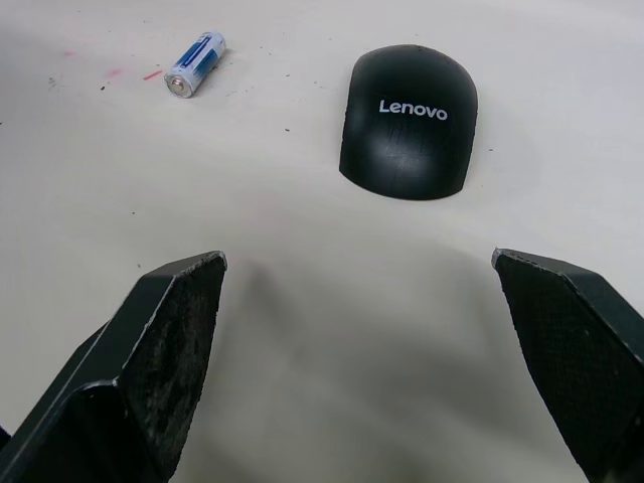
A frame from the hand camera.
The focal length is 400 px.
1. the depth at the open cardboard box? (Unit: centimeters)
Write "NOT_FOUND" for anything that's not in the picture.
NOT_FOUND
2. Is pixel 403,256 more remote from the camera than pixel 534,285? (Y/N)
Y
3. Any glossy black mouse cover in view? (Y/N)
Y
